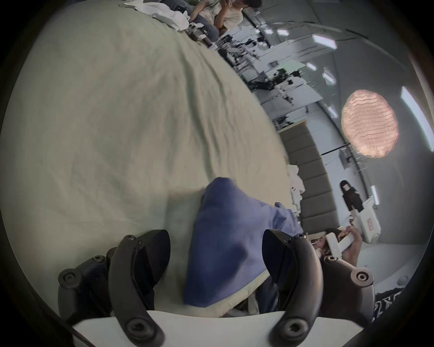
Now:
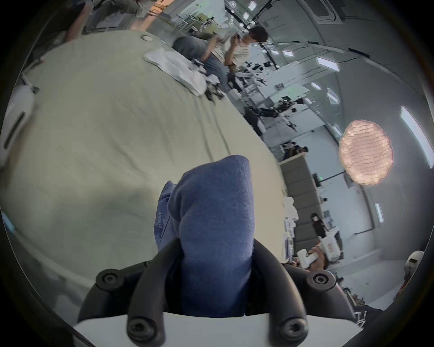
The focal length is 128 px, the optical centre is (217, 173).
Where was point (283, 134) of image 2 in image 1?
[279, 109]
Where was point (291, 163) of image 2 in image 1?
[291, 131]
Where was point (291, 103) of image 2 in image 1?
[287, 75]
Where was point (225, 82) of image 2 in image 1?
[215, 37]
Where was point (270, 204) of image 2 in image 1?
[276, 166]
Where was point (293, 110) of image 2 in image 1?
[290, 82]
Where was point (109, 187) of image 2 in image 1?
out of view
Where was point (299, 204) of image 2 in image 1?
[303, 174]
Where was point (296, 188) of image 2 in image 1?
[300, 157]
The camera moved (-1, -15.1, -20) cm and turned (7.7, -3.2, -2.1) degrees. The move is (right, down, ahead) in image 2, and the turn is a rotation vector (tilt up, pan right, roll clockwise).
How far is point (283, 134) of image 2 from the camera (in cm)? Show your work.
Match in image 1: (279, 109)
Lens distortion: too large to triangulate
Depth ~ 301.6 cm
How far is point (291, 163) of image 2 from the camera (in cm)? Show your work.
Match in image 1: (291, 131)
Lens distortion: too large to triangulate
Depth ~ 143.0 cm
